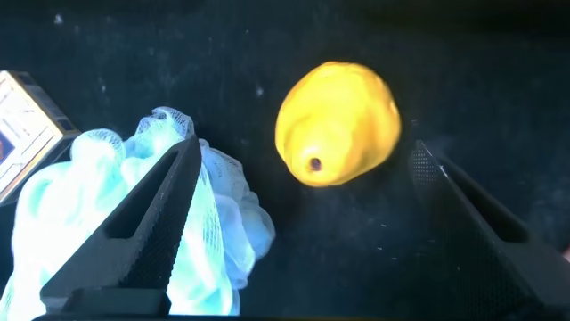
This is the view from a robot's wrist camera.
Operator: Compare the depth of the lemon at column 338, row 122 and point column 156, row 145. Which is farther?
Robot: Point column 156, row 145.
Operator: Compare the depth of point column 38, row 55 and point column 442, row 140. Which is farther?
Robot: Point column 38, row 55.
Operator: Compare the depth of point column 411, row 261 and point column 115, row 274. Which is farther?
Robot: Point column 411, row 261.
Operator: Compare the depth of point column 20, row 303 and point column 132, row 94. Which is farther?
Robot: Point column 132, row 94.
